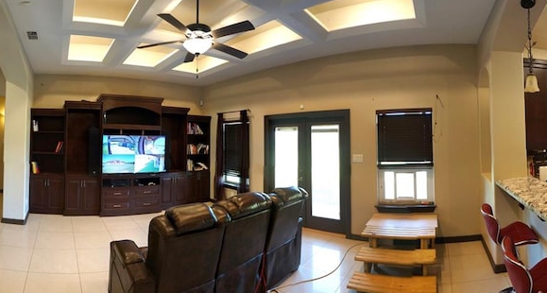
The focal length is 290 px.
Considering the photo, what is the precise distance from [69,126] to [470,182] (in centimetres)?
731

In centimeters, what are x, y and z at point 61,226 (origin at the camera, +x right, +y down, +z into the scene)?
(-362, 137, 492)

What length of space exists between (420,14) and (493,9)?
2.34 ft

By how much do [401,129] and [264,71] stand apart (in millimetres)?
2719

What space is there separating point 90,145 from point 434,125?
622 centimetres

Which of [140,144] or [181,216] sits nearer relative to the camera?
[181,216]

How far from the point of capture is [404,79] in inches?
173

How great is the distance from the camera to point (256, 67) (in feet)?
18.3

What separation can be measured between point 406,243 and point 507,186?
59.9 inches

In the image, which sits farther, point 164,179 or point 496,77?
point 164,179

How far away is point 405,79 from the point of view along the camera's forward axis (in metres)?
4.38

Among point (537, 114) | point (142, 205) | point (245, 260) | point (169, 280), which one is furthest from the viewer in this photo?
point (142, 205)

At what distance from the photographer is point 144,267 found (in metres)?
2.06

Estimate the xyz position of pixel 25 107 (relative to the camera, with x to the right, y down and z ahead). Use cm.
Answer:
(-430, -68, 501)

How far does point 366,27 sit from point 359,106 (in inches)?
48.8

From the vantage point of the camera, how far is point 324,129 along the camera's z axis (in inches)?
198

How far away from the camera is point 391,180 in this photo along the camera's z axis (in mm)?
4526

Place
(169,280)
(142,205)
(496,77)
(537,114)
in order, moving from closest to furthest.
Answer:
(169,280), (496,77), (537,114), (142,205)

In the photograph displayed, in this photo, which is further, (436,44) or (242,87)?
(242,87)

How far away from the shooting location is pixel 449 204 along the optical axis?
425cm

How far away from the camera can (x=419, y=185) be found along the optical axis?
175 inches

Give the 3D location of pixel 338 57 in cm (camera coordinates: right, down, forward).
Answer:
(105, -144, 479)

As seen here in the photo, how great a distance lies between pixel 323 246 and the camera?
428 centimetres
